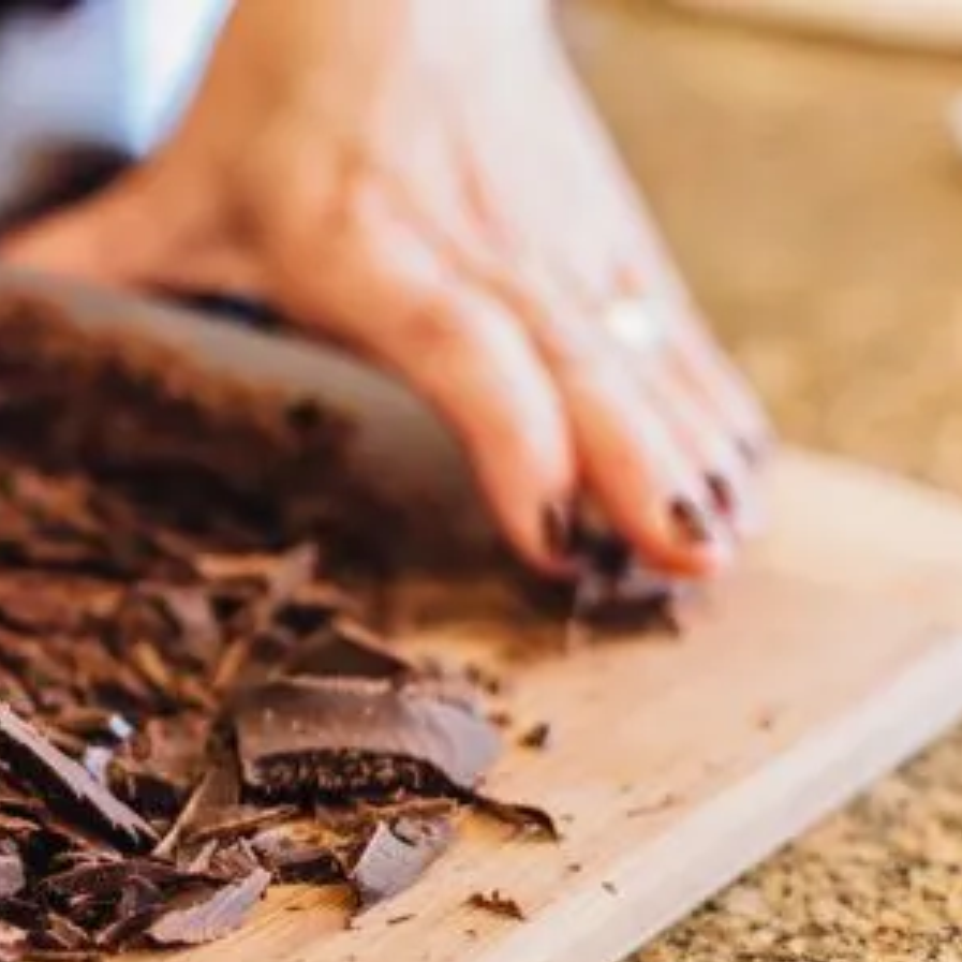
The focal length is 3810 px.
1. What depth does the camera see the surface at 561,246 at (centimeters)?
The surface at 561,246 is at a depth of 66.2 centimetres.
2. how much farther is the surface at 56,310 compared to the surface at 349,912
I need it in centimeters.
Measured from the camera, the surface at 56,310 sits behind the surface at 349,912 by 15.2 centimetres.
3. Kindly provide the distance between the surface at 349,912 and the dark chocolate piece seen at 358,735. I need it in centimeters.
As the crow flies, the surface at 349,912 to the dark chocolate piece seen at 358,735 is 3.4 centimetres.
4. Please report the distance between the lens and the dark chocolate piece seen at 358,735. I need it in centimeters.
The depth at the dark chocolate piece seen at 358,735 is 55.9 centimetres.
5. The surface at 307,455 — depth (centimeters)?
The surface at 307,455 has a depth from the camera of 65.9 centimetres.
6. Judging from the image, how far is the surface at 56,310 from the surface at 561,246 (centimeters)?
The distance of the surface at 56,310 from the surface at 561,246 is about 9.2 centimetres.
